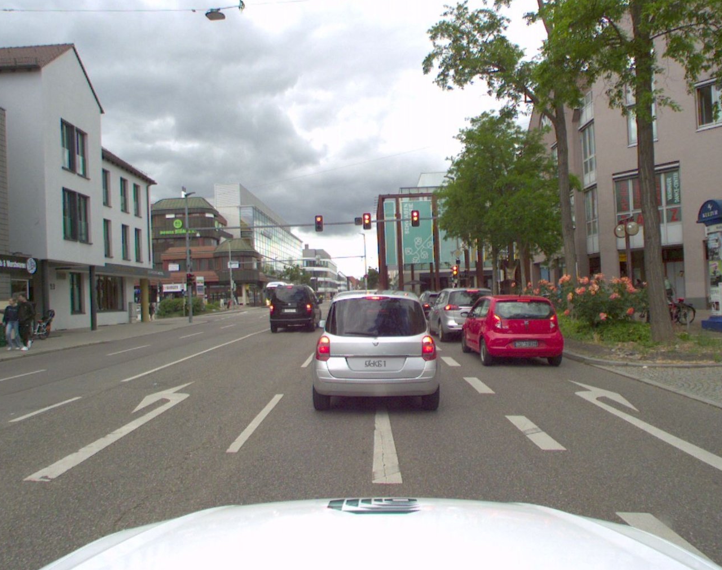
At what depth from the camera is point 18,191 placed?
2365 cm

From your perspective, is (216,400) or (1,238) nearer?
(216,400)

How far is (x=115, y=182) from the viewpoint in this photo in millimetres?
36007

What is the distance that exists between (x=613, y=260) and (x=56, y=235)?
2742cm

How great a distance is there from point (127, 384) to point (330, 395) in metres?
3.87

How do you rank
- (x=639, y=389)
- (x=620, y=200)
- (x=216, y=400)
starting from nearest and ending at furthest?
(x=216, y=400) < (x=639, y=389) < (x=620, y=200)

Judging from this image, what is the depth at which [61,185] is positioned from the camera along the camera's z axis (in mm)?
25036

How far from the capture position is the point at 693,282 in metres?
26.2

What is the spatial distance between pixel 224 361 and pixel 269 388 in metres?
3.84

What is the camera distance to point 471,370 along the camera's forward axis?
1046 centimetres

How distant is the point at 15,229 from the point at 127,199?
48.3 ft

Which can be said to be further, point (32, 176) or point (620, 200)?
point (620, 200)

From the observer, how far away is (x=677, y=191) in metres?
26.8

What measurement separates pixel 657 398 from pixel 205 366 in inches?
330

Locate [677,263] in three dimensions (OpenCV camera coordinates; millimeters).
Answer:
(16928, -1108, 29214)

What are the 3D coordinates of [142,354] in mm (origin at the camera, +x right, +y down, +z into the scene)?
(-6032, 1899, 15094)

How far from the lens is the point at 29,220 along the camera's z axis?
929 inches

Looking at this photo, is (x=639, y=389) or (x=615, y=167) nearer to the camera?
(x=639, y=389)

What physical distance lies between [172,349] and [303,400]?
9.23 metres

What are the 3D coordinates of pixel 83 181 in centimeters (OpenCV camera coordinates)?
(-1366, -500, 2707)

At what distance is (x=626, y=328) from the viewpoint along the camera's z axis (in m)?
14.0

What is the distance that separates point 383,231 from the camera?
64.9 meters

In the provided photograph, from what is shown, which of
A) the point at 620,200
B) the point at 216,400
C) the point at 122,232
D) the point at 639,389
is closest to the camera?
the point at 216,400
